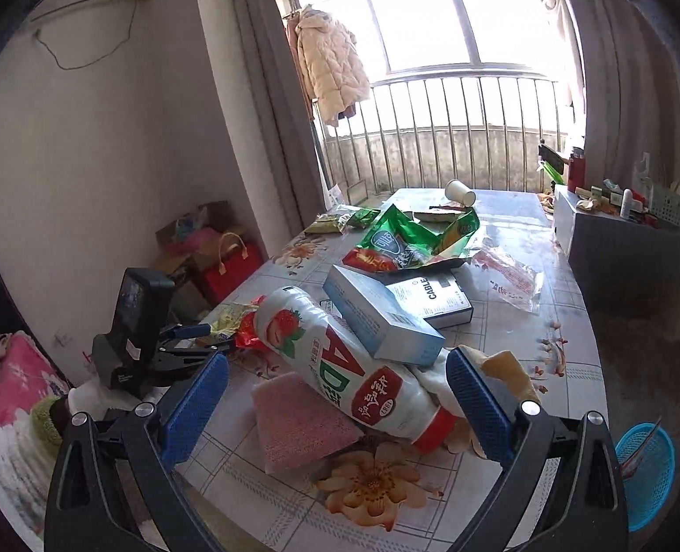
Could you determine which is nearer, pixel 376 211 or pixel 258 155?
pixel 376 211

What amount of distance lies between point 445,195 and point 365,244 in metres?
0.480

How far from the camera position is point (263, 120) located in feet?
3.878

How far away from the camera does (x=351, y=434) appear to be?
191 millimetres

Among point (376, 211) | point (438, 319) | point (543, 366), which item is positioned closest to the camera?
point (543, 366)

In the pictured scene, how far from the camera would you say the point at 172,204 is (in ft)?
4.628

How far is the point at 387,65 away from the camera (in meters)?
1.672

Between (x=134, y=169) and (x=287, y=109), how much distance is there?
0.949 m

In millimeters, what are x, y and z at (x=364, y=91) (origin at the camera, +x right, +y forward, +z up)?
(183, 1651, 1366)

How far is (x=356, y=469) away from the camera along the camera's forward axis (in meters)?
0.186

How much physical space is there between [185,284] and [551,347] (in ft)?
4.546

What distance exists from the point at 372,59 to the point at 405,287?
2.249 metres

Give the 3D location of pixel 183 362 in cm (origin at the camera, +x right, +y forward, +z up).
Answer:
(-15.4, 22.3, -8.5)

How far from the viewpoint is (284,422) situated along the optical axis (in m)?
0.216

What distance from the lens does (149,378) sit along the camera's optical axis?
0.650 ft

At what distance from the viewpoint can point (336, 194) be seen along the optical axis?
170.3 cm

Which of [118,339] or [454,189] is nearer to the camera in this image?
[118,339]

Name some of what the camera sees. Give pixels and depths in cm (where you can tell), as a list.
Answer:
- green bag [409,243]: 47.4 cm
- blue basket [646,471]
- paper cup [459,193]: 71.3 cm
- black cable box [439,296]
